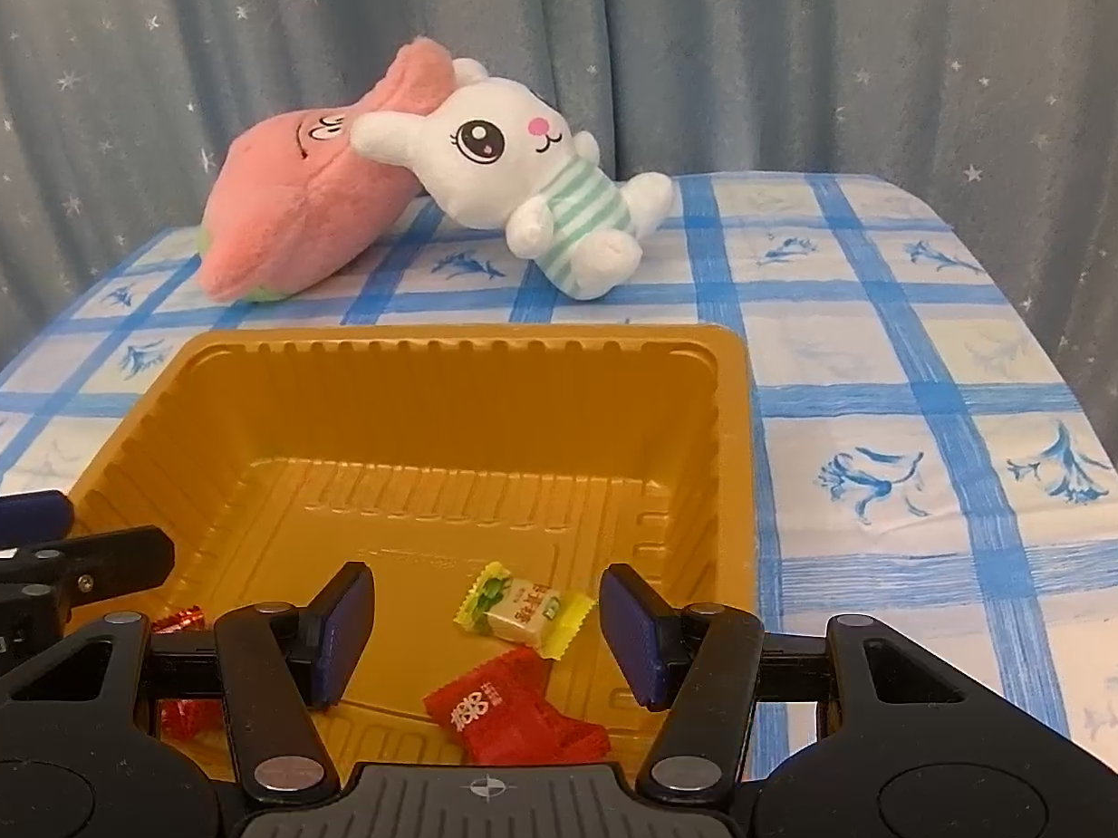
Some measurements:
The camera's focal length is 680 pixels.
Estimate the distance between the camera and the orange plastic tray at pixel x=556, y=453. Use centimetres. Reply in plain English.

Around 29.5 centimeters.

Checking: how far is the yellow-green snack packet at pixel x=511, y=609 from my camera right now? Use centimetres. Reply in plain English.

Depth: 23.9 centimeters.

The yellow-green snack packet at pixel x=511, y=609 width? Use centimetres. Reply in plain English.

Looks like 2.3 centimeters.

